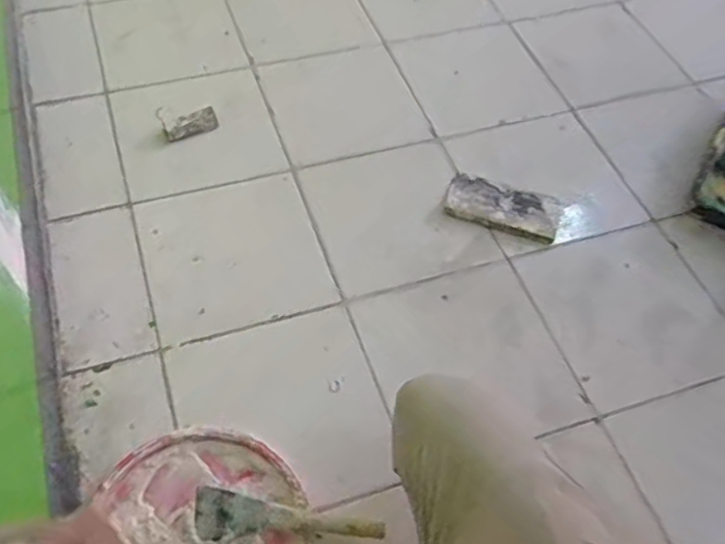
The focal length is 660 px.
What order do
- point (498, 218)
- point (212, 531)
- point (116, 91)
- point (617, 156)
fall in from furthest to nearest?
point (617, 156) → point (116, 91) → point (498, 218) → point (212, 531)

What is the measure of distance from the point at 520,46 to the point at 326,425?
36.15 inches

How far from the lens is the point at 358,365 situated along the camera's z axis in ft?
3.302

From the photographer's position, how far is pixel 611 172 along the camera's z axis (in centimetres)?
130.3

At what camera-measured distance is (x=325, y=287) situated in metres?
1.079

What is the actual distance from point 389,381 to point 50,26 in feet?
3.545

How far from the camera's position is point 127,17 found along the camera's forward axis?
136.9 cm

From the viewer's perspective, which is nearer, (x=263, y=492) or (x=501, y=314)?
(x=263, y=492)

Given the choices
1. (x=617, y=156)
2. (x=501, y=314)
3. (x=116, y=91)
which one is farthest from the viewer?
(x=617, y=156)

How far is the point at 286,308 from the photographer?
1062 millimetres

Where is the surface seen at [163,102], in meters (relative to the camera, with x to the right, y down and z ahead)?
(-0.400, -0.340, 1.307)

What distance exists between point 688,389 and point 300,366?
59.7cm

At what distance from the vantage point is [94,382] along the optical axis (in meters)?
0.960

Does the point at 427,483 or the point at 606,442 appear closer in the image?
the point at 427,483

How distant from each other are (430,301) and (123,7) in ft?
3.013

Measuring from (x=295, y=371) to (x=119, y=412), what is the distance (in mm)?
261

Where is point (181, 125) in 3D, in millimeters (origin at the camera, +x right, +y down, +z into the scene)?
(-343, -277, 1236)

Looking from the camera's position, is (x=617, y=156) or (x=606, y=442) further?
(x=617, y=156)

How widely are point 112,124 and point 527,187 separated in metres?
0.836

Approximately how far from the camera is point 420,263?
1.152 meters

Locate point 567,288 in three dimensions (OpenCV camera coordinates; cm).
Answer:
(34.8, 2.8, 114.0)

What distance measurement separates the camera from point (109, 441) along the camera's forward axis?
0.913 m

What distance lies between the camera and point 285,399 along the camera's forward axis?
3.178ft
